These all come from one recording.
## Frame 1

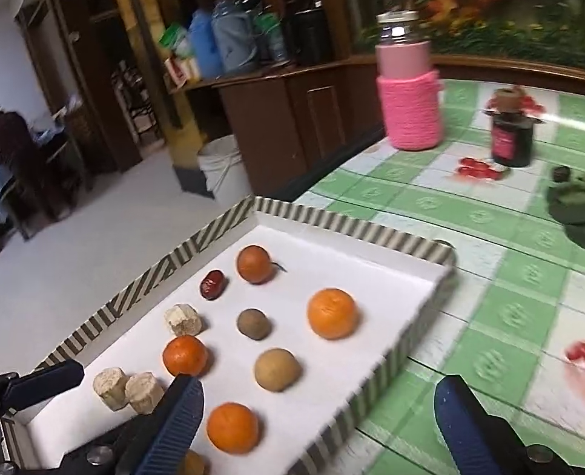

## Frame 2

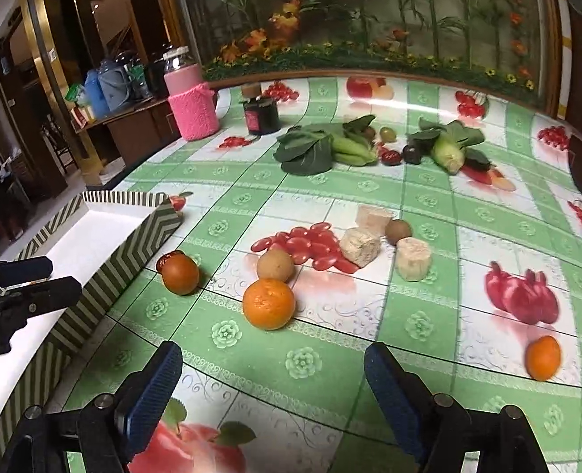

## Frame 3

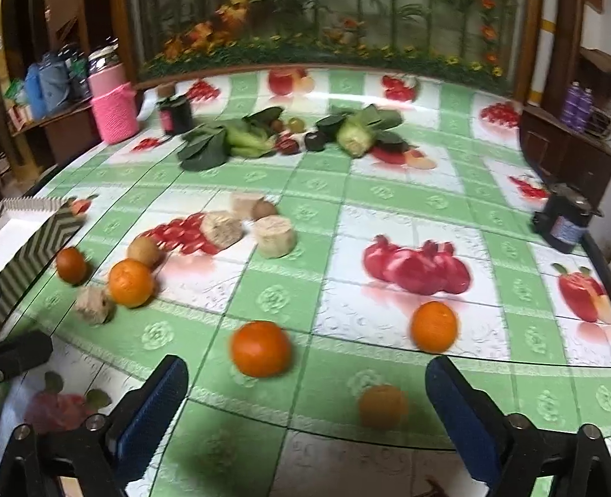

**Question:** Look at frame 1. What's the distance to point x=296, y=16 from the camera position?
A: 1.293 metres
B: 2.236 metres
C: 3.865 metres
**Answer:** A

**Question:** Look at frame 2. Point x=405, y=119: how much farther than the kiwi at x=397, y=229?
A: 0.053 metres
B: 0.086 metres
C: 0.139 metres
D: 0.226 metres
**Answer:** D

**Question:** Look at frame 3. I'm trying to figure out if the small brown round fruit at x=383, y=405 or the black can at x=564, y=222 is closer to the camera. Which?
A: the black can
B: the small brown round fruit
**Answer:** B

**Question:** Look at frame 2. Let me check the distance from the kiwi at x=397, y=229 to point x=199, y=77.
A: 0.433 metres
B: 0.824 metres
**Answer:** A

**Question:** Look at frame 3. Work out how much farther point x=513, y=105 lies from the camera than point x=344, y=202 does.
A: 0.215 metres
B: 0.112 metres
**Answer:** B

